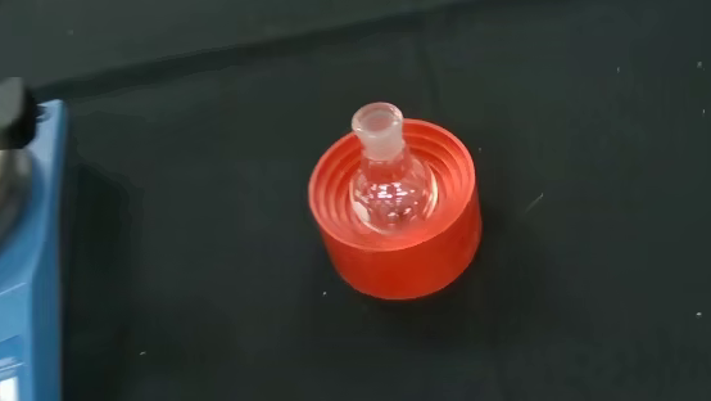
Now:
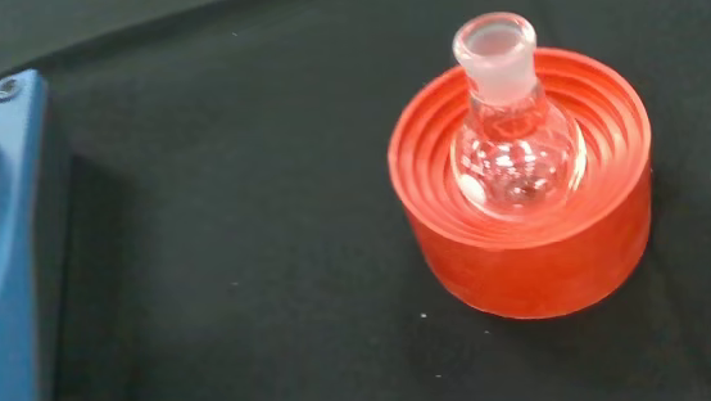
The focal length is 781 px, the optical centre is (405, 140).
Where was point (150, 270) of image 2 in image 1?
[136, 252]
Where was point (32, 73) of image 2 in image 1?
[59, 103]
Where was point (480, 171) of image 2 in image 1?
[366, 201]
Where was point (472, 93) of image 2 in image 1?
[363, 151]
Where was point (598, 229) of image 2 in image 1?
[435, 242]
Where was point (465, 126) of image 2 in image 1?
[360, 171]
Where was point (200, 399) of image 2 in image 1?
[169, 340]
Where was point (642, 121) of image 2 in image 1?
[471, 173]
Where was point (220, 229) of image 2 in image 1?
[188, 226]
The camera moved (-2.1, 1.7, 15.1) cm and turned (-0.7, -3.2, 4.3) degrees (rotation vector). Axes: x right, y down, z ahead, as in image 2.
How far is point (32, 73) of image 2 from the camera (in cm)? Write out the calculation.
In image 1: (59, 103)
Lens distortion: small
Corrected for the turn = (59, 103) rotated by (0.7, 3.2, -4.3) degrees = (108, 118)
Shift in x = 108 - 32 = 76 px
Pixels from centre = 108 - 405 = -297 px
Depth = (focal length × move right - pixels from centre × move ahead) / shift = (781 × (-2.1) - (-297) × 15.1) / 76 = (-1640.1 - (-4484.7)) / 76 = 2844.6 / 76 = 37.4 cm
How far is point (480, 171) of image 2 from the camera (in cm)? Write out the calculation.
In image 1: (366, 201)
Lens distortion: small
Corrected for the turn = (366, 201) rotated by (0.7, 3.2, -4.3) degrees = (414, 192)
Shift in x = 414 - 480 = -66 px
Pixels from centre = 414 - 405 = 9 px
Depth = (focal length × move right - pixels from centre × move ahead) / shift = (781 × (-2.1) - 9 × 15.1) / (-66) = (-1640.1 - 135.9) / (-66) = -1776 / (-66) = 26.9 cm
